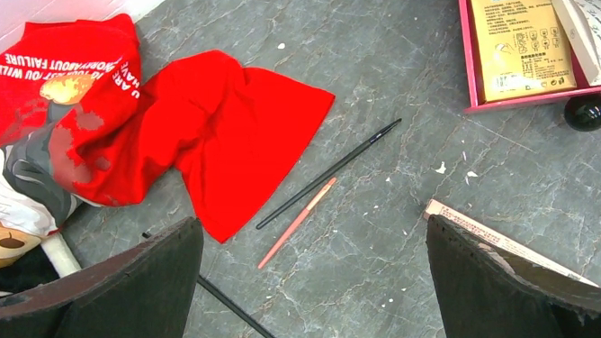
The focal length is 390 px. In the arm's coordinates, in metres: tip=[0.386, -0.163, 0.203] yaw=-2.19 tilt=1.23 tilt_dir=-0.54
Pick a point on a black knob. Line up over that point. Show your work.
Black knob: pixel (587, 111)
Going straight down, the gripper lands at: (364, 272)
Error right in the image ≈ 0.171 m
Error up in the image ≈ 0.105 m
Image right, in the arm's axes = (cos(yaw), sin(yaw)) = (cos(-2.19), sin(-2.19)) = (-0.580, -0.814)
Image up, in the arm's axes = (-sin(yaw), cos(yaw)) = (0.814, -0.580)
Move = error right × image right + error up × image up = 0.171 × (-0.580, -0.814) + 0.105 × (0.814, -0.580) = (-0.014, -0.200) m
New position = tip + move = (0.386, -0.163) + (-0.014, -0.200) = (0.372, -0.363) m
Length of the move = √((-0.014)² + (-0.200)²) = 0.200 m
Already lined up (within 0.02 m)? 0.200 ≥ 0.02, so no
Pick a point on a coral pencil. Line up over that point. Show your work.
Coral pencil: pixel (295, 223)
Going straight down, the gripper lands at: (364, 272)
Error right in the image ≈ -0.059 m
Error up in the image ≈ 0.043 m
Image right, in the arm's axes = (cos(yaw), sin(yaw)) = (cos(-2.19), sin(-2.19)) = (-0.580, -0.814)
Image up, in the arm's axes = (-sin(yaw), cos(yaw)) = (0.814, -0.580)
Move = error right × image right + error up × image up = -0.059 × (-0.580, -0.814) + 0.043 × (0.814, -0.580) = (0.069, 0.023) m
New position = tip + move = (0.386, -0.163) + (0.069, 0.023) = (0.455, -0.140) m
Length of the move = √(0.069² + 0.023²) = 0.073 m
Already lined up (within 0.02 m)? 0.073 ≥ 0.02, so no
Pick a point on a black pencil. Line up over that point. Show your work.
Black pencil: pixel (327, 177)
Going straight down, the gripper lands at: (364, 272)
Error right in the image ≈ -0.029 m
Error up in the image ≈ 0.084 m
Image right, in the arm's axes = (cos(yaw), sin(yaw)) = (cos(-2.19), sin(-2.19)) = (-0.580, -0.814)
Image up, in the arm's axes = (-sin(yaw), cos(yaw)) = (0.814, -0.580)
Move = error right × image right + error up × image up = -0.029 × (-0.580, -0.814) + 0.084 × (0.814, -0.580) = (0.085, -0.025) m
New position = tip + move = (0.386, -0.163) + (0.085, -0.025) = (0.471, -0.188) m
Length of the move = √(0.085² + (-0.025)²) = 0.089 m
Already lined up (within 0.02 m)? 0.089 ≥ 0.02, so no
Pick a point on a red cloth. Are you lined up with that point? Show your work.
Red cloth: pixel (228, 132)
Going straight down, the gripper lands at: (364, 272)
Error right in the image ≈ -0.125 m
Error up in the image ≈ 0.133 m
Image right, in the arm's axes = (cos(yaw), sin(yaw)) = (cos(-2.19), sin(-2.19)) = (-0.580, -0.814)
Image up, in the arm's axes = (-sin(yaw), cos(yaw)) = (0.814, -0.580)
Move = error right × image right + error up × image up = -0.125 × (-0.580, -0.814) + 0.133 × (0.814, -0.580) = (0.181, 0.025) m
New position = tip + move = (0.386, -0.163) + (0.181, 0.025) = (0.567, -0.138) m
Length of the move = √(0.181² + 0.025²) = 0.183 m
Lined up (within 0.02 m)? 0.183 ≥ 0.02, so no
